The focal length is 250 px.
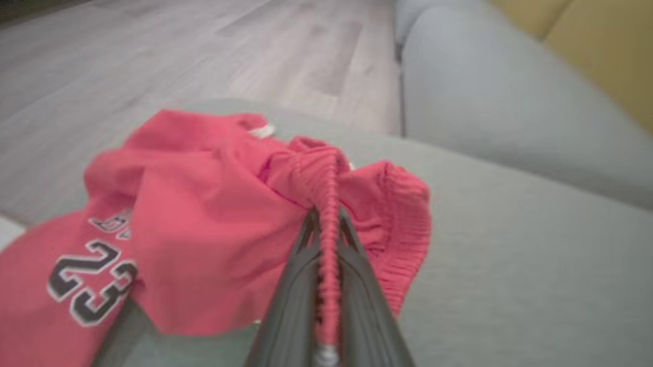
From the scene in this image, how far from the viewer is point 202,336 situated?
14.0 centimetres

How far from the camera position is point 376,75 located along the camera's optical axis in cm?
139.4

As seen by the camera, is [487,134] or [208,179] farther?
[487,134]

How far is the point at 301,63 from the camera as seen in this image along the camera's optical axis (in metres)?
1.311

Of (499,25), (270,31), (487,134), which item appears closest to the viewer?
(487,134)

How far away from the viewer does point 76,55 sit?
3.241 feet

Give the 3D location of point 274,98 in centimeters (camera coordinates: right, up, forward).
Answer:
(-21.2, 34.5, 103.8)

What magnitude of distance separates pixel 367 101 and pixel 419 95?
0.475 m

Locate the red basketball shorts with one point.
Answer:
[203,229]

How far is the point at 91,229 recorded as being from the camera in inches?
5.78

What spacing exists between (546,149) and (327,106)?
30.94 inches

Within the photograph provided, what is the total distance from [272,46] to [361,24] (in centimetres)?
98.9

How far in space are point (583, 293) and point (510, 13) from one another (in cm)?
185.7

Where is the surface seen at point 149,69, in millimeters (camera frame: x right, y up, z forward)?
(-716, 463, 1013)

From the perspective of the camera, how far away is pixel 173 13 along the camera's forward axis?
1467 mm

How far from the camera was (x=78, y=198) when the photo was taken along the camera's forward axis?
0.201 meters

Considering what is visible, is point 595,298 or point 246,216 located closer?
point 246,216

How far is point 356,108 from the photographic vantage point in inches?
43.87
